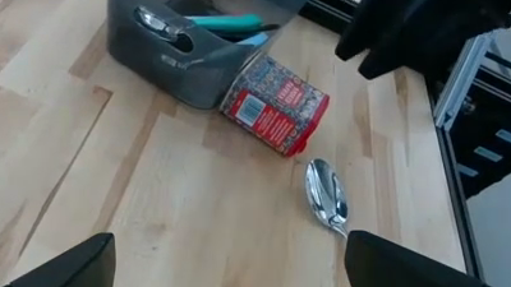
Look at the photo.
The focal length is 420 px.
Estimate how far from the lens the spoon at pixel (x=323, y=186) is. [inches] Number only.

14.3

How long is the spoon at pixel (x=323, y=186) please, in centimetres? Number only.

6.7

